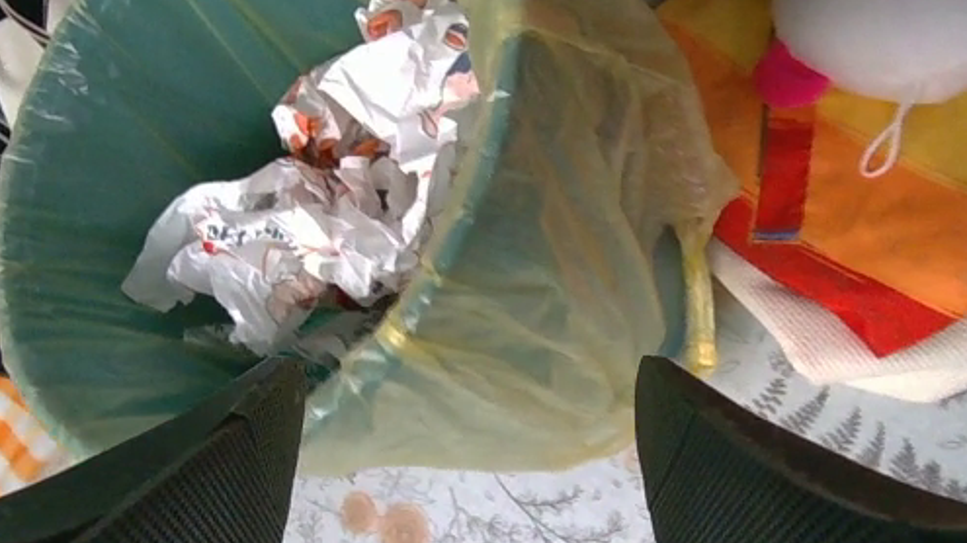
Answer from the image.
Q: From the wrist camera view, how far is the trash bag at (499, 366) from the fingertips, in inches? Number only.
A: 3
